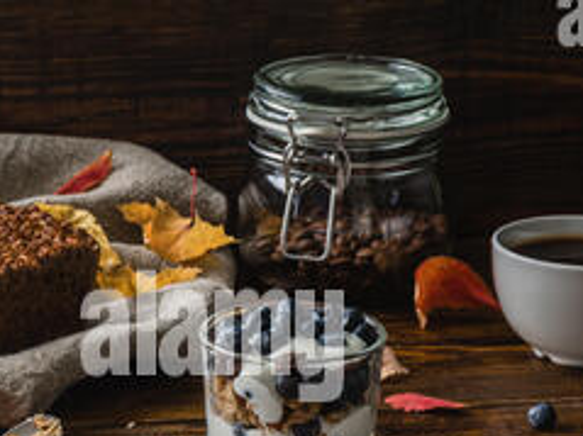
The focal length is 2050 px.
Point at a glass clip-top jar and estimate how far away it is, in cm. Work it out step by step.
Pixel: (345, 176)
Opposite edges: (330, 288), (357, 57)
Apparent size = sqrt((357 - 330)^2 + (288 - 57)^2) = 233 px
Real size ≈ 12.4 cm
Distance from the camera = focal length * real size / apparent size = 2050 * 12.4 / 233 = 109.1 cm
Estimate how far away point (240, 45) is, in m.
1.18
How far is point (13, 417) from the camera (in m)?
0.97
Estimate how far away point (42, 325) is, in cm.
102.9
